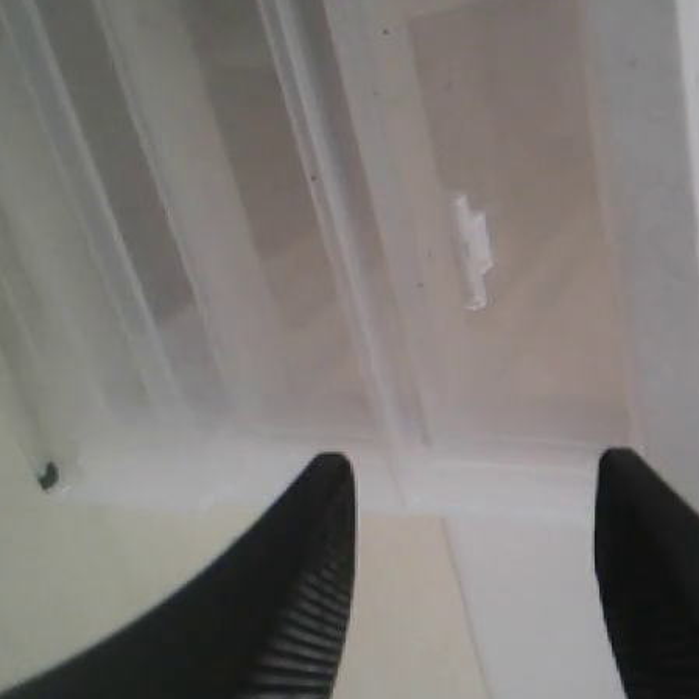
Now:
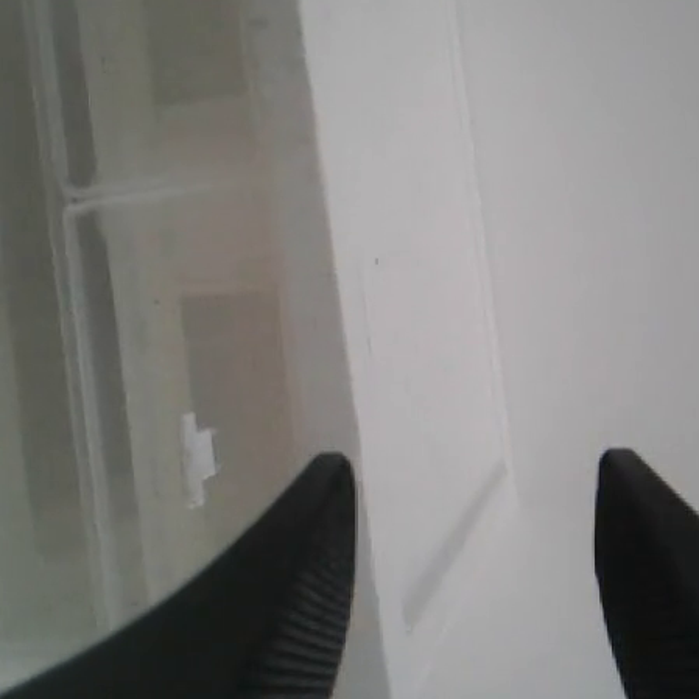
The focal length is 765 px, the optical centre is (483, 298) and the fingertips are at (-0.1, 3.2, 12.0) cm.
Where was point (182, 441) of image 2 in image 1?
[456, 230]
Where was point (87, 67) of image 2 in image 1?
out of view
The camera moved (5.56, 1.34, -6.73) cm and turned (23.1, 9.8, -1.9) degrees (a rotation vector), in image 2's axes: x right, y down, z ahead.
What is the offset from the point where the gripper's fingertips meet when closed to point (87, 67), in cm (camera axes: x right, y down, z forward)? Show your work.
Match in image 1: out of view, so can't triangulate
Depth by eye ≈ 25.7 cm
Right of the camera ≈ -13.1 cm
Down from the camera ≈ -7.7 cm
Offset = (right, down, depth) − fingertips = (-13.1, -7.7, 25.7) − (-0.1, 3.2, 12.0) = (-13.0, -10.9, 13.7) cm
Would closing now pinch that exact spot? no
